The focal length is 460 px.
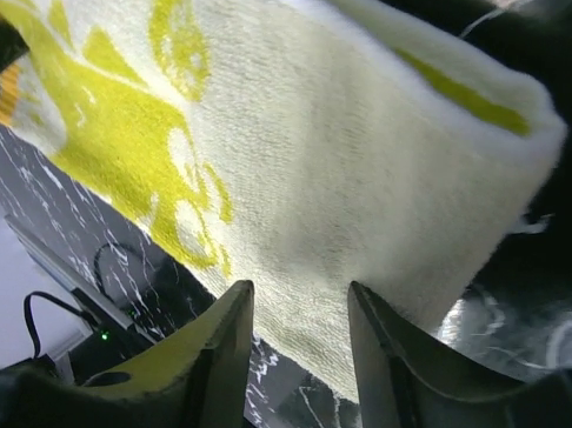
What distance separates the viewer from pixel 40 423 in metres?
0.04

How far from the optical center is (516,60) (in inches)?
3.13

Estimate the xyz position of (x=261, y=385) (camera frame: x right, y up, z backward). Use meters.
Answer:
(-0.015, -0.109, -0.291)

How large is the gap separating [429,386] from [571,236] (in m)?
0.05

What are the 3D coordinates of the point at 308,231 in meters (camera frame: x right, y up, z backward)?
(0.007, -0.005, -0.136)

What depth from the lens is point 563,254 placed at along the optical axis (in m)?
0.09

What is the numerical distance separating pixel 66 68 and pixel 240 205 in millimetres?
95

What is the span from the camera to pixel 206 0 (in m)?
0.11

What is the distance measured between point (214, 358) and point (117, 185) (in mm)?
147

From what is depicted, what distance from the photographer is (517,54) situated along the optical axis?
3.10 inches

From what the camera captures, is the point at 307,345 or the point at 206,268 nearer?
the point at 307,345

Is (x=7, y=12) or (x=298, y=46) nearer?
(x=298, y=46)

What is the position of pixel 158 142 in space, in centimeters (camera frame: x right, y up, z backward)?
(-4.6, 2.6, -16.9)

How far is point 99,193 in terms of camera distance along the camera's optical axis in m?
0.22

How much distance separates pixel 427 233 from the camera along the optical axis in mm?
104

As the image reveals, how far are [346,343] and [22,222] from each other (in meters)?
0.57

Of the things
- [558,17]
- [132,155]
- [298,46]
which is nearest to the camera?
[558,17]

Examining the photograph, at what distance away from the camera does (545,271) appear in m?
0.10

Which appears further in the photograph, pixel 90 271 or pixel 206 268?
pixel 90 271

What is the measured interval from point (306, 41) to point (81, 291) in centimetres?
56.1

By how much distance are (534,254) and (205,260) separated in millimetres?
132

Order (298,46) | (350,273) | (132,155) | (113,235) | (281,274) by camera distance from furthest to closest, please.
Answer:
(113,235), (132,155), (281,274), (350,273), (298,46)

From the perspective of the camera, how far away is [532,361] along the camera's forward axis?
115 millimetres
